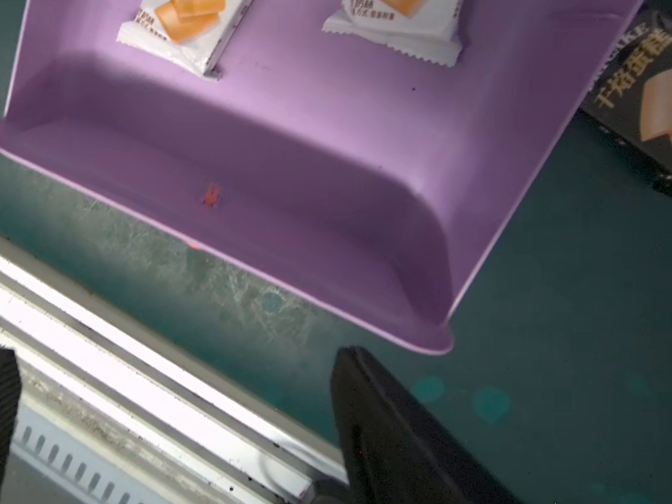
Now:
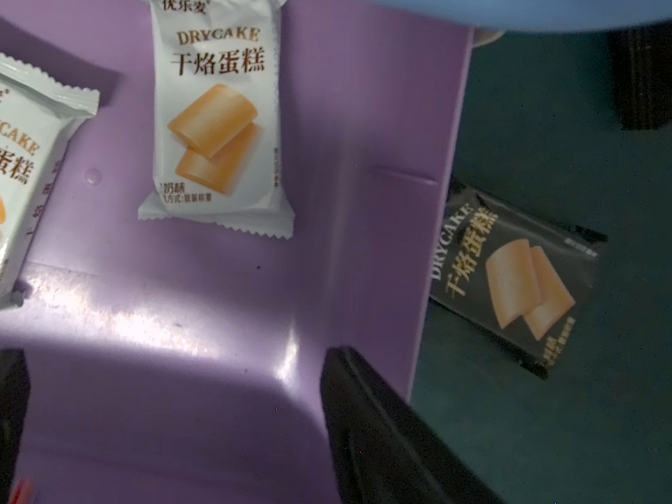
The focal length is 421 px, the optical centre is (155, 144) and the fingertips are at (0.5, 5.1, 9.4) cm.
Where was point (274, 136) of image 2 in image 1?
out of view
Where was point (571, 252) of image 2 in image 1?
out of view
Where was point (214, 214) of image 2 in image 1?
[391, 33]
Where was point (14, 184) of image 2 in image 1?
out of view
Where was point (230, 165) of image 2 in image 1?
out of view
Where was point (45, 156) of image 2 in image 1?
out of view
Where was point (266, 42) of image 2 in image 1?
out of view
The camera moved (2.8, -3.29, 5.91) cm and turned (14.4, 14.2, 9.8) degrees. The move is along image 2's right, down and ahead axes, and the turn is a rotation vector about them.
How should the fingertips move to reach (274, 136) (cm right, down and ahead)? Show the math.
Match in image 1: out of view, so can't triangulate
Depth ≈ 15.4 cm
Right of the camera = (x − centre x) × depth / focal length = (274 − 155) × 15.4 / 421 = 4.4 cm
Down from the camera = (y − centre y) × depth / focal length = (136 − 144) × 15.4 / 421 = -0.3 cm
From the fingertips = (right, down, depth) − fingertips = (4.4, -0.3, 15.4) − (0.5, 5.1, 9.4) = (3.9, -5.4, 6.0) cm
Would the fingertips close on that exact spot? no
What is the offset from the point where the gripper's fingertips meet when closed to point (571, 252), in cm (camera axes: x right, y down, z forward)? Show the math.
Match in image 1: out of view, so can't triangulate
Depth ≈ 15.2 cm
Right of the camera ≈ 15.0 cm
Down from the camera ≈ 3.7 cm
From the fingertips = (right, down, depth) − fingertips = (15.0, 3.7, 15.2) − (0.5, 5.1, 9.4) = (14.5, -1.4, 5.8) cm
Would the fingertips close on that exact spot? no
